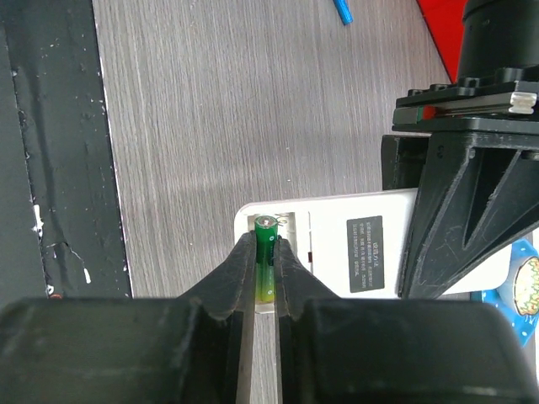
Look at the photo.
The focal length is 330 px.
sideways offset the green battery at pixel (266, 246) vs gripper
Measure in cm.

Right 0.1 centimetres.

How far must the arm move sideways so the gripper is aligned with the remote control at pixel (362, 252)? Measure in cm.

Right 4.5 centimetres.

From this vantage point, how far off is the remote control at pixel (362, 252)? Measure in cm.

Approximately 15.2 centimetres.

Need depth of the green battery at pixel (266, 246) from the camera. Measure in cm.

Approximately 13.1 centimetres.

